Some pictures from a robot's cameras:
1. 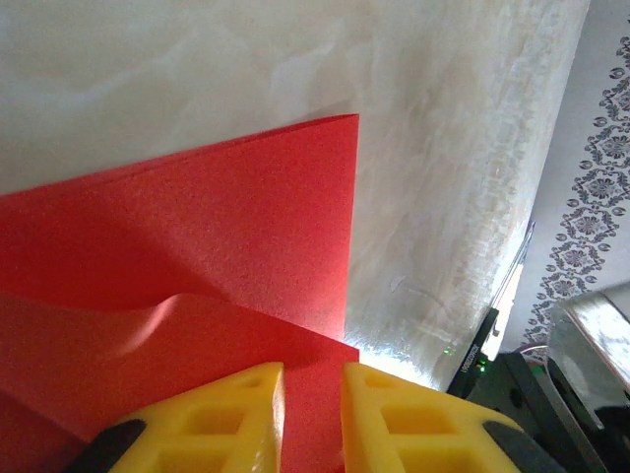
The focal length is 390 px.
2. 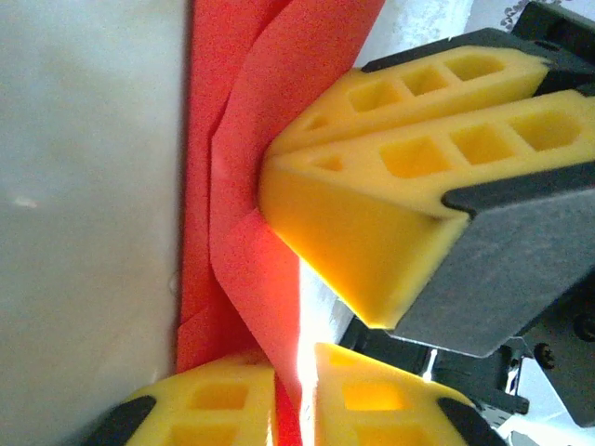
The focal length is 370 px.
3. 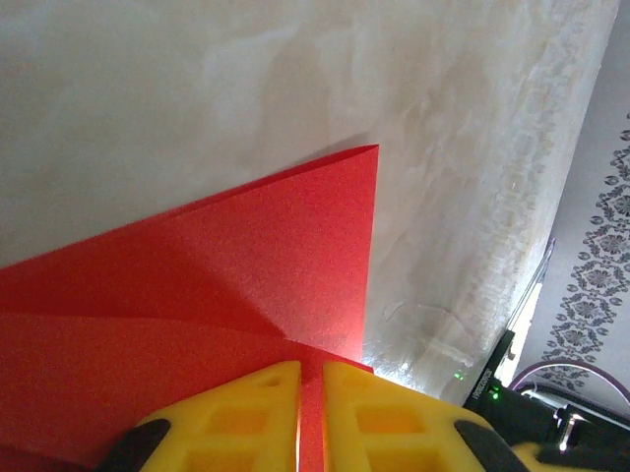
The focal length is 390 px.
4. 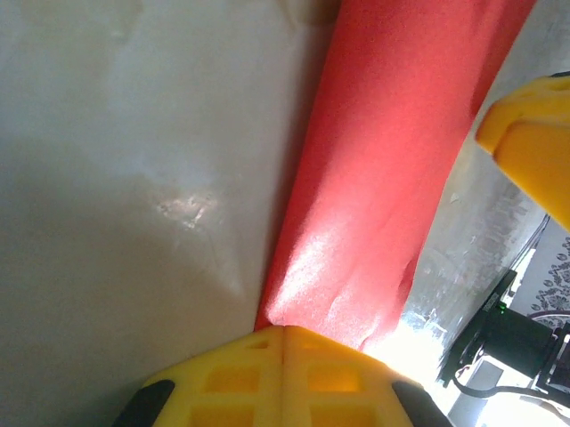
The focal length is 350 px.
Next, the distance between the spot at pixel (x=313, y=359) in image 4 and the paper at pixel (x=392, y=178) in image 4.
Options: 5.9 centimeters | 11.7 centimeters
5.9 centimeters
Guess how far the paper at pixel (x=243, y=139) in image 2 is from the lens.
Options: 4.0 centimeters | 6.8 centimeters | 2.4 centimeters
6.8 centimeters
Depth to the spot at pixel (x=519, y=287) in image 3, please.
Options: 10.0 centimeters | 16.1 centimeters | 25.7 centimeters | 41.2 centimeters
41.2 centimeters
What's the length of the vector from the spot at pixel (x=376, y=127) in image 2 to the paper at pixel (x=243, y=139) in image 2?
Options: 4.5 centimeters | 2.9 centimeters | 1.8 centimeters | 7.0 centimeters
2.9 centimeters
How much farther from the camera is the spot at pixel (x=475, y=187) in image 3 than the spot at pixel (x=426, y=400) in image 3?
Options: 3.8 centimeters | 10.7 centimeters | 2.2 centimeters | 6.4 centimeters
10.7 centimeters
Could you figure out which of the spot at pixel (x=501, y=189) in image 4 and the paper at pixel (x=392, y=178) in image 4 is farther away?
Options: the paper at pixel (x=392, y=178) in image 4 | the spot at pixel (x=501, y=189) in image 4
the spot at pixel (x=501, y=189) in image 4
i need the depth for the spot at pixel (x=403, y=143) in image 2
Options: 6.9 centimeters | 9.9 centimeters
6.9 centimeters
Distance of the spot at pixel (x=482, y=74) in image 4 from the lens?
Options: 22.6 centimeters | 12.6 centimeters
12.6 centimeters
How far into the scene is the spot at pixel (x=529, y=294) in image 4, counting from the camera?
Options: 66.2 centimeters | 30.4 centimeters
66.2 centimeters
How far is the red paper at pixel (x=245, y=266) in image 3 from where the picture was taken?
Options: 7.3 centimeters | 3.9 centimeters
7.3 centimeters
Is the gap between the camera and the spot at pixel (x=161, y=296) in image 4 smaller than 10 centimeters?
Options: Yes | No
Yes
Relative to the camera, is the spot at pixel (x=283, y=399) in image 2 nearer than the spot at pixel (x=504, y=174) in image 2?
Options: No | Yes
No
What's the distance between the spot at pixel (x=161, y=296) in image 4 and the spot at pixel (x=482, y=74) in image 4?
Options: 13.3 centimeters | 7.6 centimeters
13.3 centimeters
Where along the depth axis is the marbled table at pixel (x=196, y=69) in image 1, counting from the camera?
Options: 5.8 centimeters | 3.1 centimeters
5.8 centimeters
